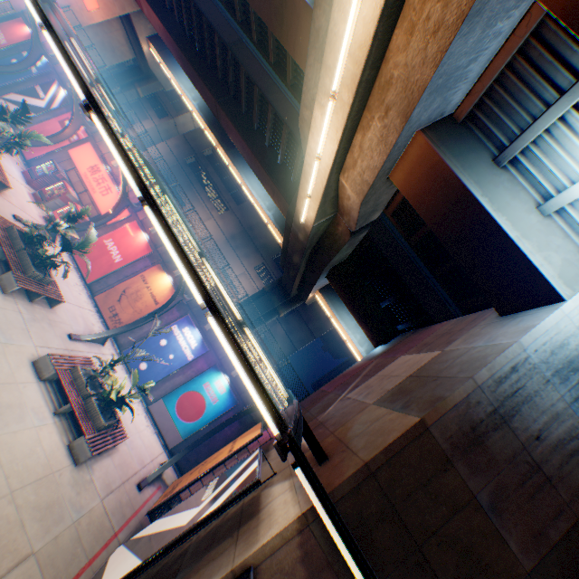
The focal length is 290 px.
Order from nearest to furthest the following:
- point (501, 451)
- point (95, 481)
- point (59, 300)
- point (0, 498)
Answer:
point (501, 451) < point (0, 498) < point (95, 481) < point (59, 300)

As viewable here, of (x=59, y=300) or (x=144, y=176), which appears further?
(x=59, y=300)

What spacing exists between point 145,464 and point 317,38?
17845 millimetres

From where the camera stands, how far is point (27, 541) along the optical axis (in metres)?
6.88

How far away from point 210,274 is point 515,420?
26.2 feet

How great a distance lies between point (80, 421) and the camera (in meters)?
9.90

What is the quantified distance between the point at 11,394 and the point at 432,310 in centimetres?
1715

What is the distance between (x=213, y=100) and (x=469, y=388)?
25.3 metres

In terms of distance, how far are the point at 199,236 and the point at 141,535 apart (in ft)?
126

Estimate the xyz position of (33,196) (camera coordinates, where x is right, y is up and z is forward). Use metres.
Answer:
(-16.11, 5.83, 18.19)

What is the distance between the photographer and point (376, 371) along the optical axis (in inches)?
492

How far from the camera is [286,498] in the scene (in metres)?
6.42

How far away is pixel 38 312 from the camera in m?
12.2

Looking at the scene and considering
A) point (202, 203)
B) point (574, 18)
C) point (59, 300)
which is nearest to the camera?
point (574, 18)

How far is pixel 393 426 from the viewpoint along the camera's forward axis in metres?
6.47

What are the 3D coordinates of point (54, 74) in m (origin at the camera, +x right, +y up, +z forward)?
(-18.13, 16.59, 22.36)

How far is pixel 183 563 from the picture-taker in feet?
21.4

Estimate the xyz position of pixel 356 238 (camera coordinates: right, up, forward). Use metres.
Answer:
(3.67, 2.79, 15.78)

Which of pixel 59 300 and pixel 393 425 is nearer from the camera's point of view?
pixel 393 425

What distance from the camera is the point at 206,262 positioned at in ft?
26.7

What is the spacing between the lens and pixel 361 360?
58.0ft

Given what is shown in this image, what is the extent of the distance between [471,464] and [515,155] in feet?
25.7
